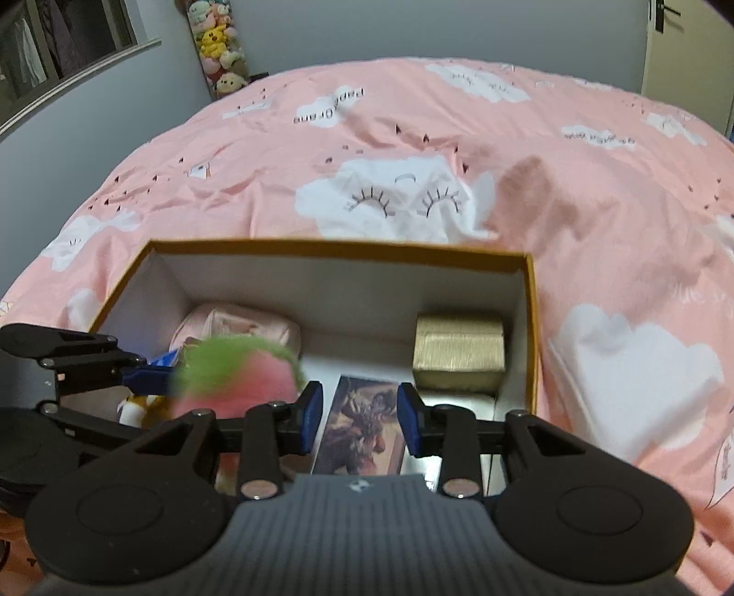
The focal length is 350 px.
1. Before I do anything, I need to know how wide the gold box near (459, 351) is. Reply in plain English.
Edge to edge, the gold box near (459, 351) spans 59 millimetres.
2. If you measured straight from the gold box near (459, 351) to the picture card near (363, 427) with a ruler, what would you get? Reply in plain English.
The gold box near (459, 351) and the picture card near (363, 427) are 83 millimetres apart.
